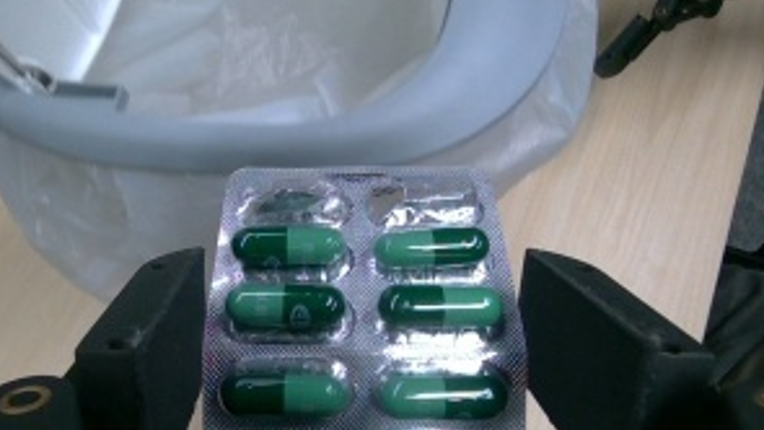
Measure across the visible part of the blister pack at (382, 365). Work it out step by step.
Real span ≈ 4.9 cm
Opposite edges: (203, 365), (524, 365)
Span in the image = 524 - 203 = 321 px
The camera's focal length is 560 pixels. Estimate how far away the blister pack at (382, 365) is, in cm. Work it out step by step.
Distance from the camera = focal length × real span / span in the image = 560 × 4.9 / 321 = 8.5 cm
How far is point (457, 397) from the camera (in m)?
0.08
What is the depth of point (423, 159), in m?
0.16
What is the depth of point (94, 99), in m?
0.17
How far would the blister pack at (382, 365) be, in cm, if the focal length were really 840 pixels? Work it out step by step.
Distance from the camera = focal length × real span / span in the image = 840 × 4.9 / 321 = 12.8 cm
